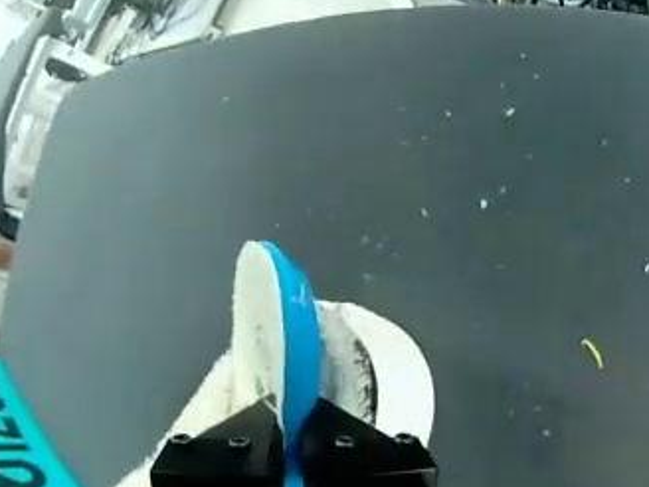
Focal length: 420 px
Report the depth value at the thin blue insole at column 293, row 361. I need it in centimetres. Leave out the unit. 10.4
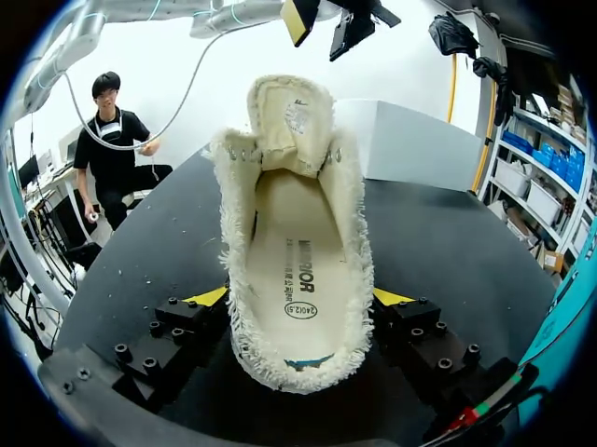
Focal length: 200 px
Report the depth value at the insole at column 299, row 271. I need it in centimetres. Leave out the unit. 11.5
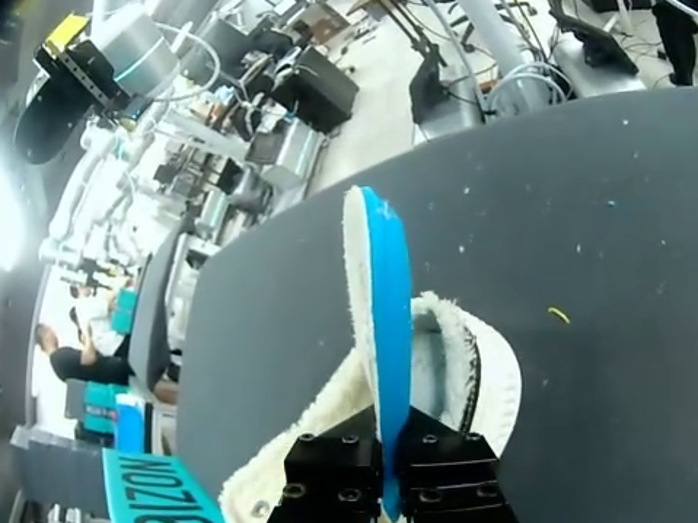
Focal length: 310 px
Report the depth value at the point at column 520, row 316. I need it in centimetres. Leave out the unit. 13.8
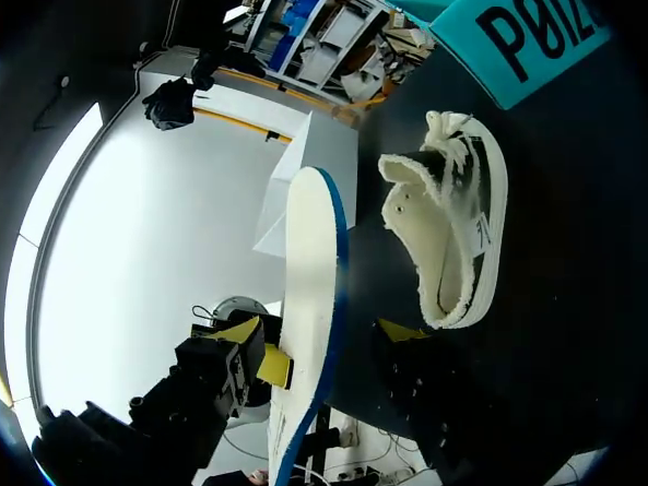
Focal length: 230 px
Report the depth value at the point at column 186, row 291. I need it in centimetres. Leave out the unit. 133.4
